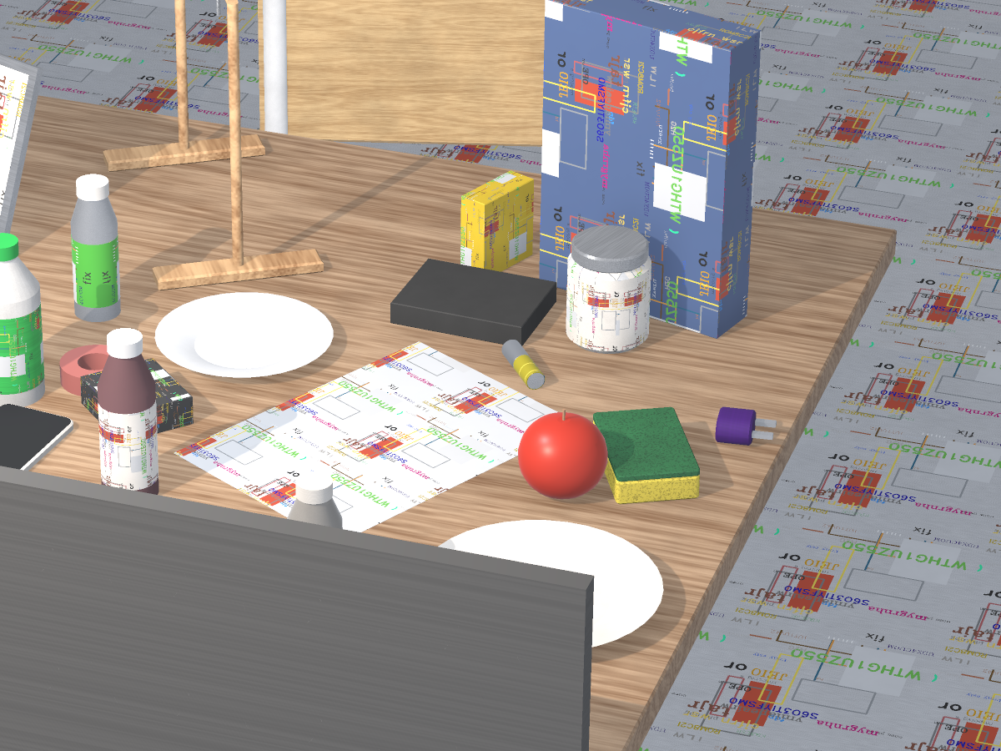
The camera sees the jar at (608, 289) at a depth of 3.49 m.
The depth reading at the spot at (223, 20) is 6.31 m.
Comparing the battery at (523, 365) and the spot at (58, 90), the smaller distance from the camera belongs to the battery at (523, 365).
